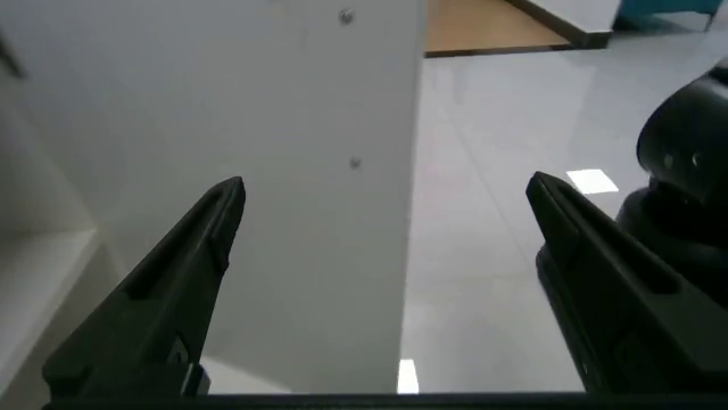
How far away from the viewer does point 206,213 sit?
0.101m

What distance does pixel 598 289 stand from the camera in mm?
90

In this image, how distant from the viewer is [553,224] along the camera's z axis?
0.108 m
